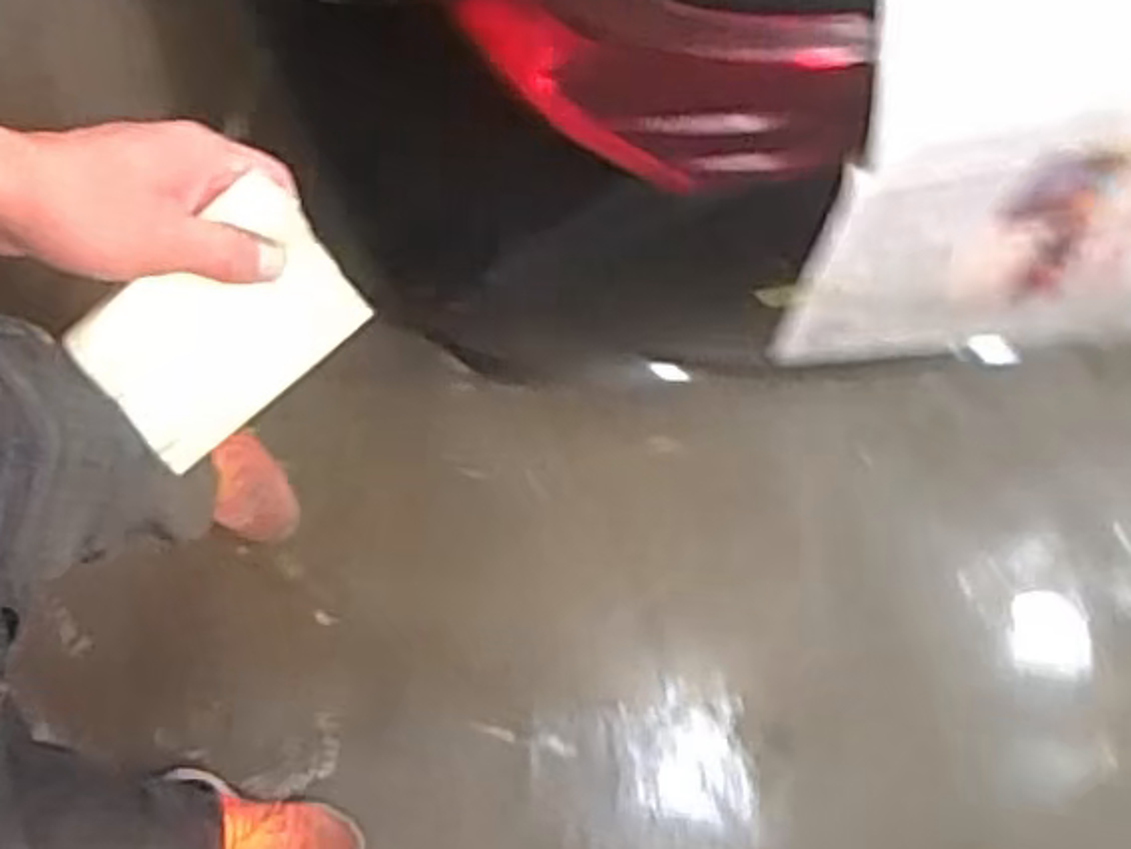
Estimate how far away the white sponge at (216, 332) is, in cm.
54.9
